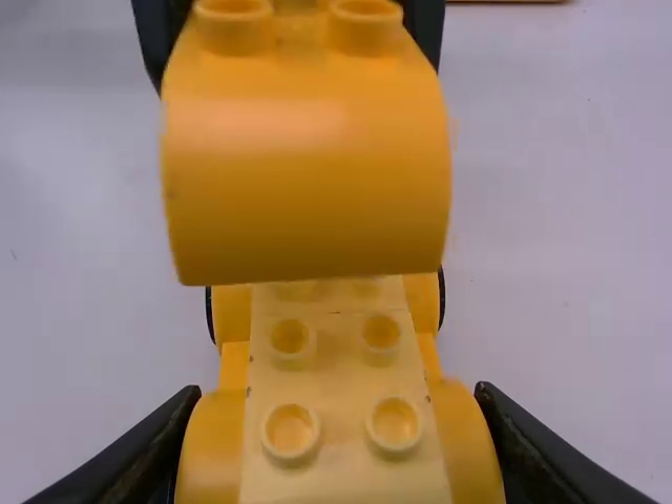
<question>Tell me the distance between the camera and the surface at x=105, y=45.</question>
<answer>27.5 centimeters</answer>
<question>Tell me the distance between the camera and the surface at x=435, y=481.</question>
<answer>6.2 centimeters</answer>
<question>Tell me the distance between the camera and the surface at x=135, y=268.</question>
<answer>14.3 centimeters</answer>
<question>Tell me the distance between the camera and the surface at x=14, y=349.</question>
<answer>12.1 centimeters</answer>
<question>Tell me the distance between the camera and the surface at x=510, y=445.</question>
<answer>7.3 centimeters</answer>
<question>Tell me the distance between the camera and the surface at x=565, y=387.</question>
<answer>11.5 centimeters</answer>
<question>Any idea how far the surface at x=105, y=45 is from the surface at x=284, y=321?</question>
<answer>29.1 centimeters</answer>
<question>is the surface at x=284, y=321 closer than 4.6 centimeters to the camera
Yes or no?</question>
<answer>no</answer>
